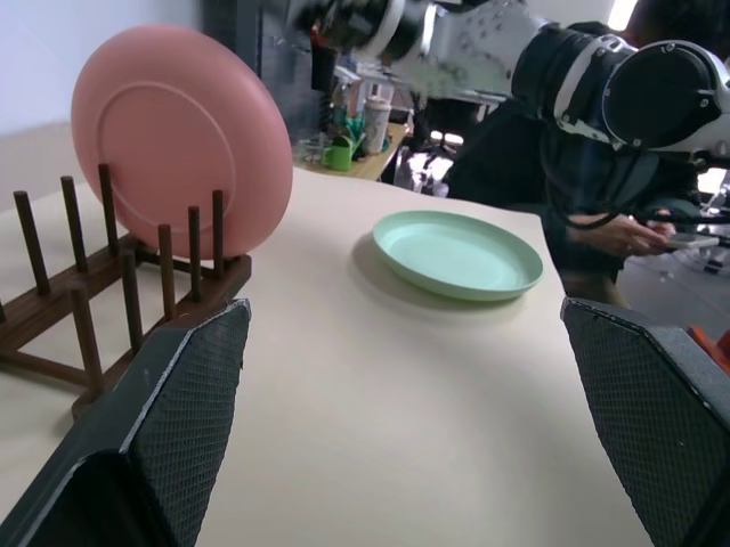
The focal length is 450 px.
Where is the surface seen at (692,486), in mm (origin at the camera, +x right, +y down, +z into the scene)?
(47, 30, 63)

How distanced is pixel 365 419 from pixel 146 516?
0.767 ft

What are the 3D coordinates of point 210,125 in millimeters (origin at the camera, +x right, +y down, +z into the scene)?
(-111, -109, 324)

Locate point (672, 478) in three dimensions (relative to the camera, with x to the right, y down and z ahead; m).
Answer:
(0.047, 0.031, 0.067)

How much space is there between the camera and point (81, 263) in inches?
13.72

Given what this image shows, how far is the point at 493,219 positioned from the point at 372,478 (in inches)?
18.83

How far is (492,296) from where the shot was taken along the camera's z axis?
16.63 inches

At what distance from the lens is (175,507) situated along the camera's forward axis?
6.5cm

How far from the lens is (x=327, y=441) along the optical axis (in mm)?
266

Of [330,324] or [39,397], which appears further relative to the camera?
[330,324]

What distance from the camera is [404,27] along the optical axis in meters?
0.357

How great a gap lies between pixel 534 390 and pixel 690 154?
18.8 centimetres

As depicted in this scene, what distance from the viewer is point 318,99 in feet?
4.163

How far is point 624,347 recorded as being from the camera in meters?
0.079

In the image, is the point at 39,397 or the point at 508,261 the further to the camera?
the point at 508,261

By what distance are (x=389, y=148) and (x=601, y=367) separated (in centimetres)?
140.1

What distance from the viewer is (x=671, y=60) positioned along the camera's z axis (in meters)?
0.268

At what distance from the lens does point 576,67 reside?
12.49 inches

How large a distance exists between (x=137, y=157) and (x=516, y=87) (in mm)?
303

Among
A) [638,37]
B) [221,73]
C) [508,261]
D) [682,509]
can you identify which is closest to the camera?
[682,509]

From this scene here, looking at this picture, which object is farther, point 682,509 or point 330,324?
point 330,324

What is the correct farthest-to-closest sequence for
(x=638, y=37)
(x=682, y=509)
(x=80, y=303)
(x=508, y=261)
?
1. (x=638, y=37)
2. (x=508, y=261)
3. (x=80, y=303)
4. (x=682, y=509)

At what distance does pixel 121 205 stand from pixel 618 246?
0.884 meters
